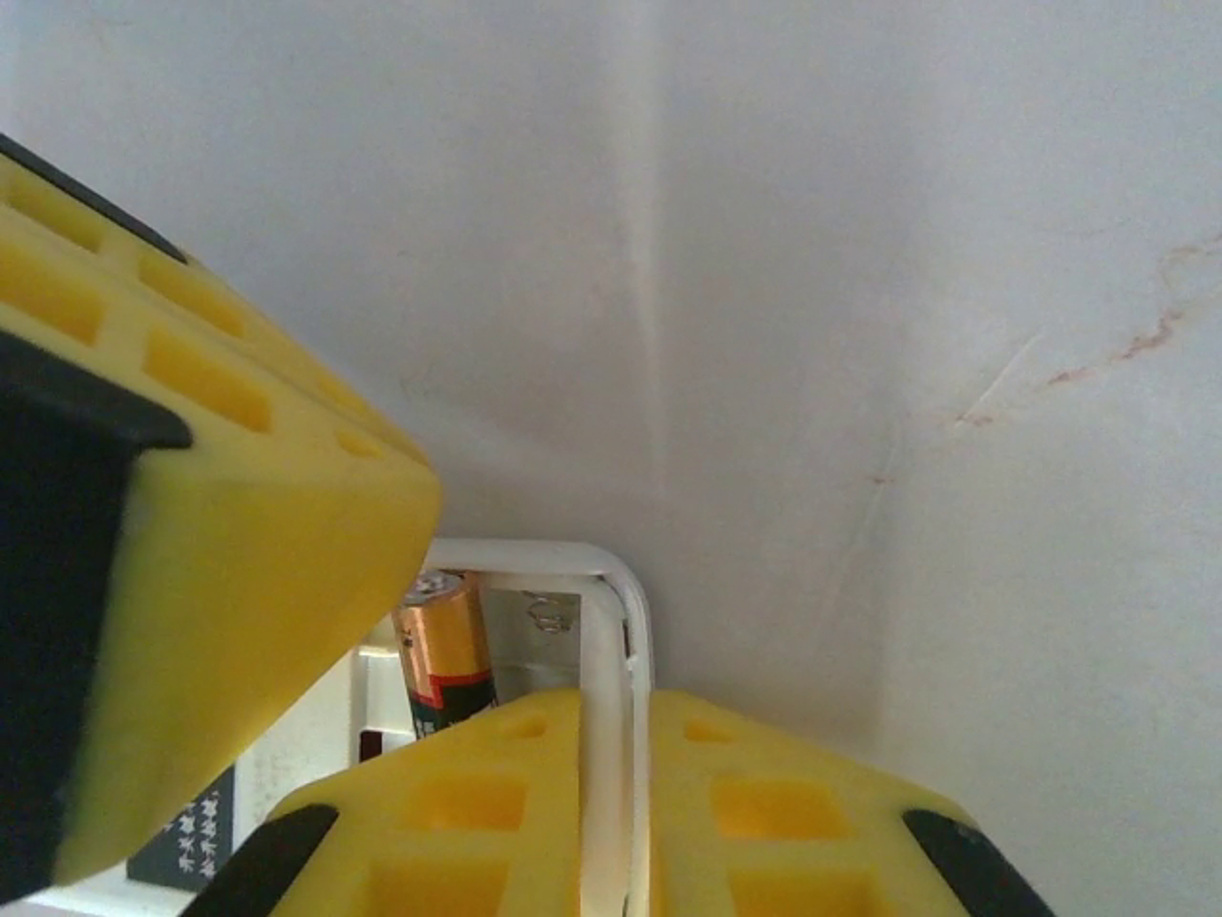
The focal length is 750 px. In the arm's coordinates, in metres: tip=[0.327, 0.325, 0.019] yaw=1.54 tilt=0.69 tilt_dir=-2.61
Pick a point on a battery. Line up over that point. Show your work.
Battery: pixel (443, 660)
Where the gripper would land: (618, 726)
Error right in the image: about -0.013 m
Error up in the image: about 0.010 m
Image right, in the arm's axes = (cos(yaw), sin(yaw)) = (cos(1.54), sin(1.54)) = (0.031, 1.000)
Image up, in the arm's axes = (-sin(yaw), cos(yaw)) = (-1.000, 0.031)
Move = error right * image right + error up * image up = -0.013 * (0.031, 1.000) + 0.010 * (-1.000, 0.031) = (-0.010, -0.013) m
New position = tip + move = (0.327, 0.325) + (-0.010, -0.013) = (0.317, 0.312) m
Length of the move = sqrt((-0.010)^2 + (-0.013)^2) = 0.016 m
Lined up to begin with (within 0.02 m)? 0.016 < 0.02, so yes
